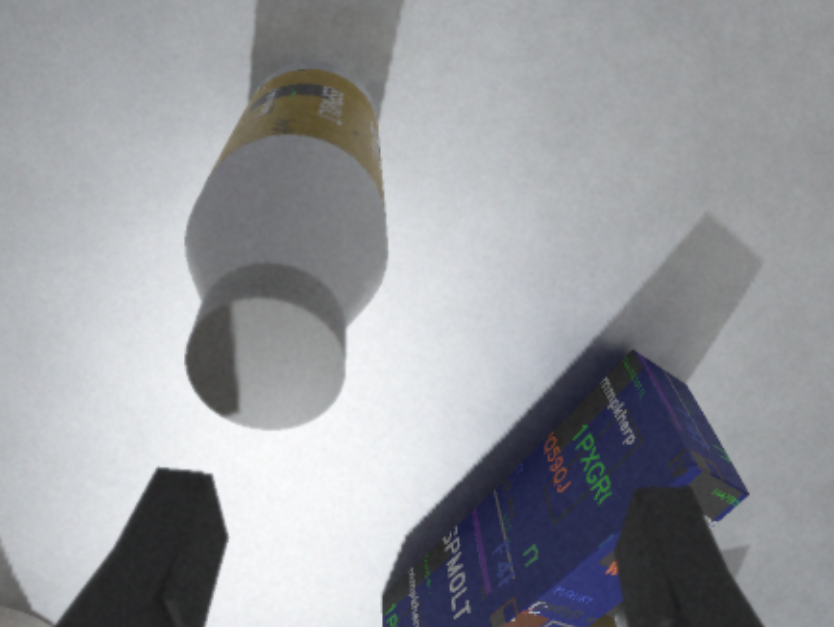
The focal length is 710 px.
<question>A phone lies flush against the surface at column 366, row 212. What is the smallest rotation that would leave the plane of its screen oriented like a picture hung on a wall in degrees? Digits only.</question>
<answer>19</answer>
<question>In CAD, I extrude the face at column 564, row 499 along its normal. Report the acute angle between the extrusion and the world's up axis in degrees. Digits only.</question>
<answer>90</answer>
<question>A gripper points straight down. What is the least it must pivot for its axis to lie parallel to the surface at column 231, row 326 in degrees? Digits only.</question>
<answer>90</answer>
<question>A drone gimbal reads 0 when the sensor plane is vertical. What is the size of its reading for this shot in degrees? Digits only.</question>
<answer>58</answer>
